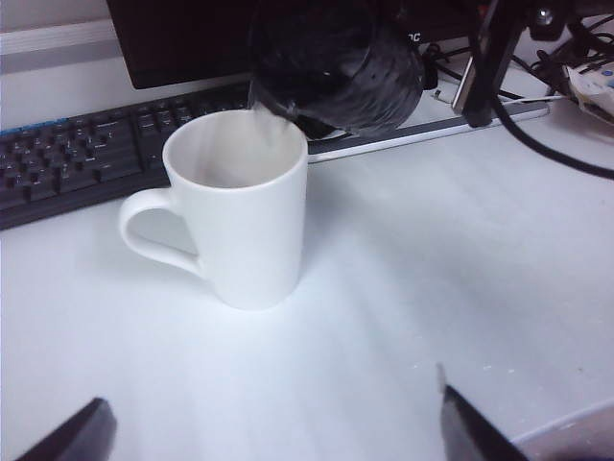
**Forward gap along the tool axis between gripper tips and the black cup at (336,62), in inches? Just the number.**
6.9

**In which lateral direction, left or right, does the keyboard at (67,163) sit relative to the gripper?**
left

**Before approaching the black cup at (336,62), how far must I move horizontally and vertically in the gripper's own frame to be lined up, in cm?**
right by 1.8, up by 4.6

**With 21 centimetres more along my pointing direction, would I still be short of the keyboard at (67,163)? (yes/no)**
yes

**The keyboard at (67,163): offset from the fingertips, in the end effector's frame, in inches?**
left by 8.8, down by 2.5, forward by 12.6

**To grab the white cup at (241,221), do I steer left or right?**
left

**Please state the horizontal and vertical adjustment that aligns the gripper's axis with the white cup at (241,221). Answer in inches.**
left by 1.4, down by 1.5

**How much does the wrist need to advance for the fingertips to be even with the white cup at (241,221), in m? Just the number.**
0.158

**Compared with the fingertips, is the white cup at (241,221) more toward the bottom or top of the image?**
top

